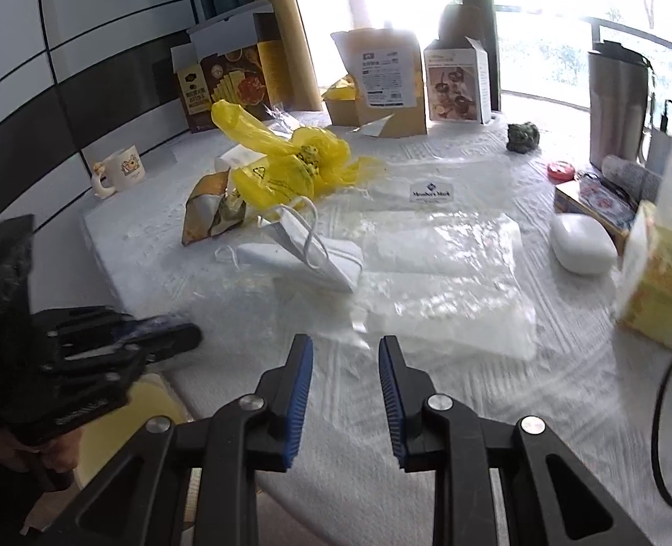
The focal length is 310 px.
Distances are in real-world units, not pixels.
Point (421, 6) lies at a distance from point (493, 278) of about 2388 millimeters.
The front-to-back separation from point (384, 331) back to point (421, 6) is 1379 millimeters.
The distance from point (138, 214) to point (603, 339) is 591 millimeters.
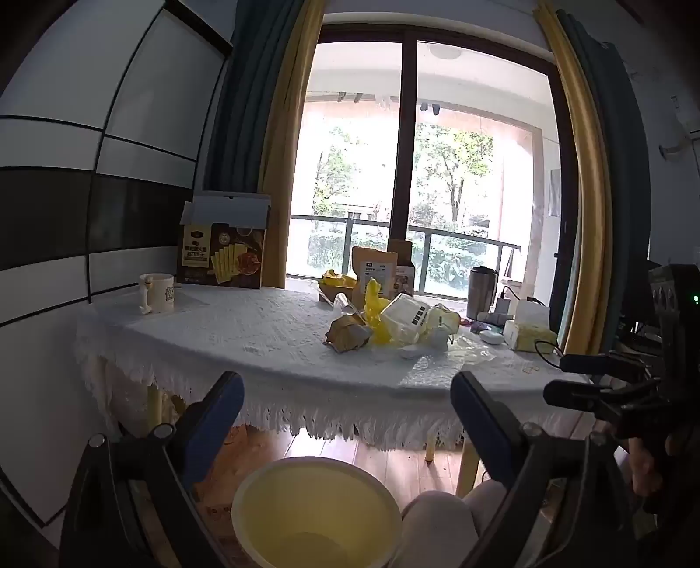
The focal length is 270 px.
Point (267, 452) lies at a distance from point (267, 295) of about 727 millimeters.
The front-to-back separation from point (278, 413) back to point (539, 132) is 1311 millimeters.
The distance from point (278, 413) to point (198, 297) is 493 millimeters.
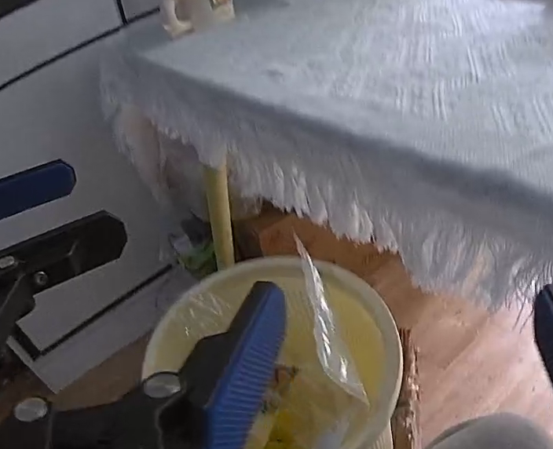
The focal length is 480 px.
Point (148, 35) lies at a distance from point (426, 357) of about 855 millimeters.
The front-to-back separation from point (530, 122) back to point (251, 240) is 727 millimeters.
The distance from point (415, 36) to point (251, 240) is 618 millimeters.
